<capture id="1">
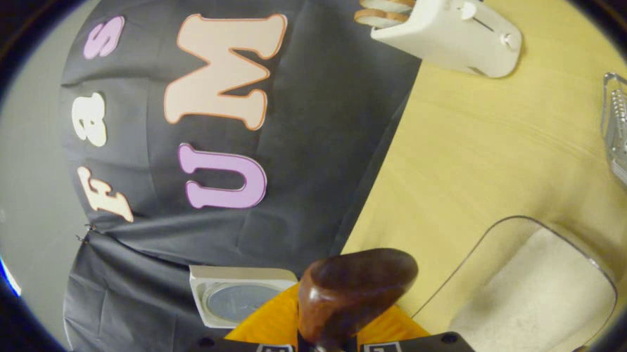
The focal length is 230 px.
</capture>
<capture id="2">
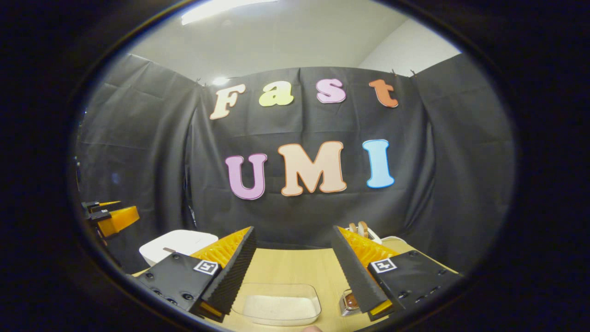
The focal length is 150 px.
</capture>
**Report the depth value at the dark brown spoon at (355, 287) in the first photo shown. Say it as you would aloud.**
six centimetres

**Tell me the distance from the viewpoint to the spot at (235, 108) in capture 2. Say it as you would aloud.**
ninety-two centimetres

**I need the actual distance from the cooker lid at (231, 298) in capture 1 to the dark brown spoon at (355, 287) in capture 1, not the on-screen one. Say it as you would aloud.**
forty-five centimetres

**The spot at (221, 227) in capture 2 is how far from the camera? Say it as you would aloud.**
eighty-four centimetres

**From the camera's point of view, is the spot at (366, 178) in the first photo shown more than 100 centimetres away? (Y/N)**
N

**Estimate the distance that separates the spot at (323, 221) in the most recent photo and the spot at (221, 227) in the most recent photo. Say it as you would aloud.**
sixty-eight centimetres

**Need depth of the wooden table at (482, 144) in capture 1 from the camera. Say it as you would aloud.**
twenty-eight centimetres

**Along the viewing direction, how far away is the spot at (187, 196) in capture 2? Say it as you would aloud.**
eighty-two centimetres

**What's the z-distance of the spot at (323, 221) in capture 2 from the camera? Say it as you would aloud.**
eighty-two centimetres

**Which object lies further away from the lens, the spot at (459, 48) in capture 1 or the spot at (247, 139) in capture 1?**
the spot at (247, 139) in capture 1

